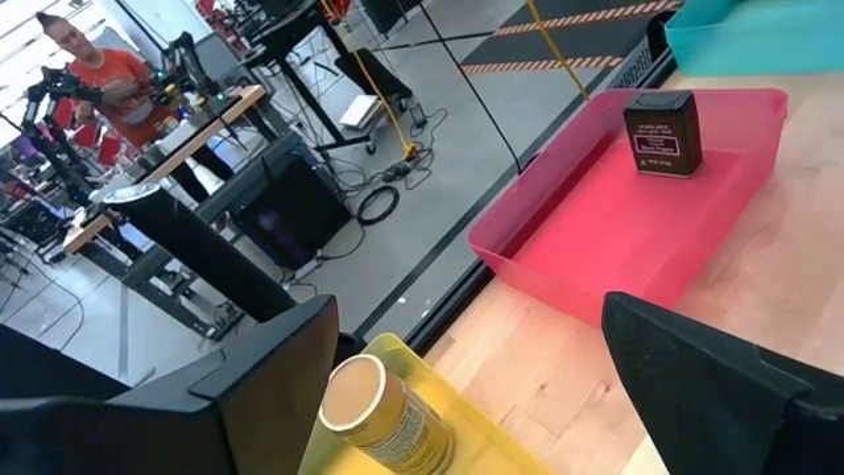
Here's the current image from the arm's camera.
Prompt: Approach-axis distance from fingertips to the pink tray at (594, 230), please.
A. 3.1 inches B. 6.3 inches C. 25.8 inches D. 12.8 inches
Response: D

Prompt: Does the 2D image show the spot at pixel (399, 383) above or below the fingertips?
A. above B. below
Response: B

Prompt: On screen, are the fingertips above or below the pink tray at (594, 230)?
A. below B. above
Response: A

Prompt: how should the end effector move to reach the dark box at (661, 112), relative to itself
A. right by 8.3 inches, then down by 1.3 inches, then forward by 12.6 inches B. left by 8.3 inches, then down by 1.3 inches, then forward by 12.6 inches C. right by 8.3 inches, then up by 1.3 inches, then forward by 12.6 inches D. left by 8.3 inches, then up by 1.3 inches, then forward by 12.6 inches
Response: C

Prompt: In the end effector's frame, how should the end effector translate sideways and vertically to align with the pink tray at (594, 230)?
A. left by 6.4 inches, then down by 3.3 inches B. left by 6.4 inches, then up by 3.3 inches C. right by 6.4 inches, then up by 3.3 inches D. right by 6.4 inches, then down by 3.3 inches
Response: D

